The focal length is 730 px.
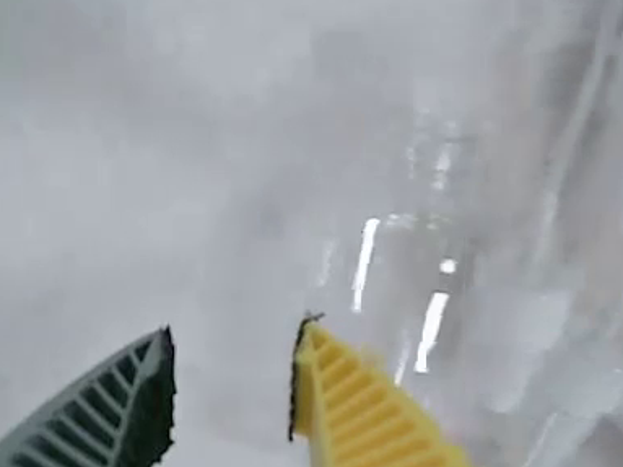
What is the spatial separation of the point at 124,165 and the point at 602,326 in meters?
0.127

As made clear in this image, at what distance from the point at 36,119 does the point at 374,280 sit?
0.295ft

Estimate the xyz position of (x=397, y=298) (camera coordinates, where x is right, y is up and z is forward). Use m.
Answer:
(0.022, -0.016, 0.189)

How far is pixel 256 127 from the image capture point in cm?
16.8

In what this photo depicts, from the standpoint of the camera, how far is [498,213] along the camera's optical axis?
0.598 ft

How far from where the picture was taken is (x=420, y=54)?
0.166m

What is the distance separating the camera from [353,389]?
11.6 centimetres

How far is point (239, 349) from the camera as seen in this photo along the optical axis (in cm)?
19.0

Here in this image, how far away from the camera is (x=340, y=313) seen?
0.189m

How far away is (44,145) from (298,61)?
6.1 cm

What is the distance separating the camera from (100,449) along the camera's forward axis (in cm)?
9.8

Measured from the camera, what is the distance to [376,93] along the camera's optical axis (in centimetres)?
16.8

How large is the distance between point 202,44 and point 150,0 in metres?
0.014

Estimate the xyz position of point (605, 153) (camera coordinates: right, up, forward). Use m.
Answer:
(0.068, 0.018, 0.179)

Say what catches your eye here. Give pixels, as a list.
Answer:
- clear bottle (409, 285)
